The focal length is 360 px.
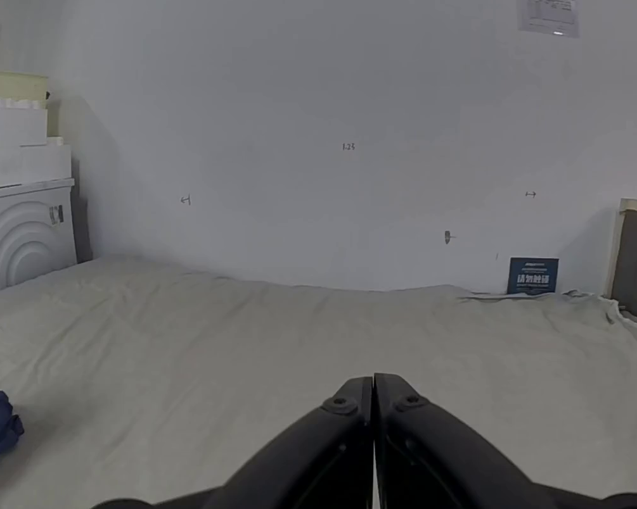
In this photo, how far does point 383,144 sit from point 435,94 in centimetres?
23.6

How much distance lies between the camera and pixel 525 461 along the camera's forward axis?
1.311ft

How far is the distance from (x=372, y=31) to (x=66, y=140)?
60.30 inches

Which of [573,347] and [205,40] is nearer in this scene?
[573,347]

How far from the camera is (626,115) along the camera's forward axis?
83.7 cm

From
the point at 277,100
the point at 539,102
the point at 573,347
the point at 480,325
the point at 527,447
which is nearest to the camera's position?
the point at 527,447

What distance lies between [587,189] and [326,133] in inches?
35.49

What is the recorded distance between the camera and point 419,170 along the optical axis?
108.7 cm

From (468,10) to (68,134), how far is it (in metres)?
1.832

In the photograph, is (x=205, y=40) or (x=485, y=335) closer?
(x=485, y=335)

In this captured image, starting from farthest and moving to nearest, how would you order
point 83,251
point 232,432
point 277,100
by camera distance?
point 83,251
point 277,100
point 232,432

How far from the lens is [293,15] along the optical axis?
1065 millimetres

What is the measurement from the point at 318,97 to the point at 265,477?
119.1cm

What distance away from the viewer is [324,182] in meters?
1.179

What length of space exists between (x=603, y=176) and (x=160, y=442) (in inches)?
53.90

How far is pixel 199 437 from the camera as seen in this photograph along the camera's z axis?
49.9cm

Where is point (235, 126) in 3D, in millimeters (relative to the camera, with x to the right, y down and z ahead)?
(-306, -445, 1217)

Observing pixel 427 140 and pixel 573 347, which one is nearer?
pixel 573 347

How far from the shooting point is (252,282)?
48.89 inches

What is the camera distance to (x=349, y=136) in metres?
1.120

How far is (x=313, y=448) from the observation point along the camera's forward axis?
0.236 feet

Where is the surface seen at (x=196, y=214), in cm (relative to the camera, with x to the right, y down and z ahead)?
(-47.0, -14.4, 134.2)

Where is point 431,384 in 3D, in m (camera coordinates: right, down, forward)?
(0.200, 0.244, 0.616)
